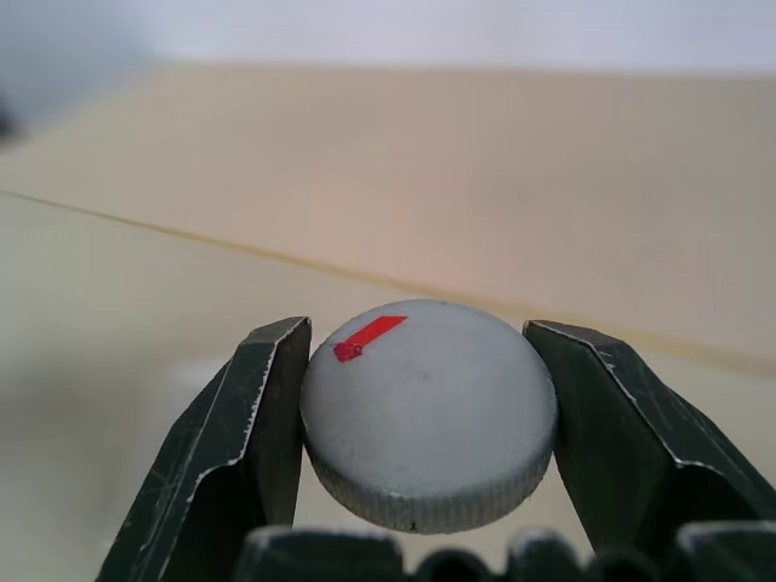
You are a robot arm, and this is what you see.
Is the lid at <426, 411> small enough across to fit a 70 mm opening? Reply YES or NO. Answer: YES
